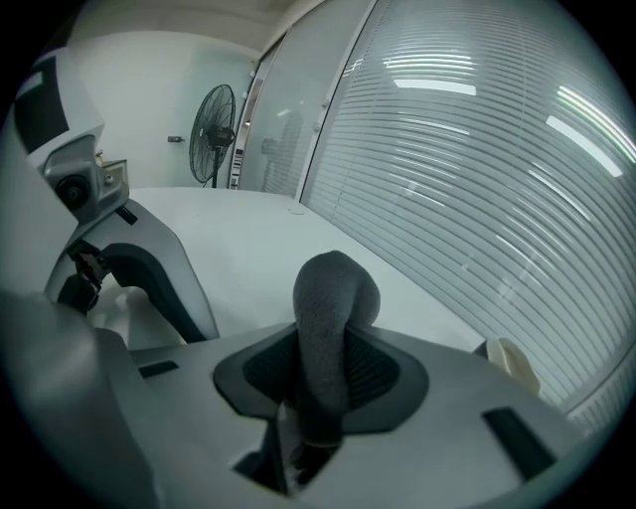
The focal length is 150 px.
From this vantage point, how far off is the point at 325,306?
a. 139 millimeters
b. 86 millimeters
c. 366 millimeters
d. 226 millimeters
b
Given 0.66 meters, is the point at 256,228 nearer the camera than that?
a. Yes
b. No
a
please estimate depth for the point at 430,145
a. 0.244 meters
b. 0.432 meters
a
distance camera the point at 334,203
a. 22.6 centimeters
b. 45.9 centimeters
b
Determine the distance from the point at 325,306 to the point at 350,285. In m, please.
0.021 meters
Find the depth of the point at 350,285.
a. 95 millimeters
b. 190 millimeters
a
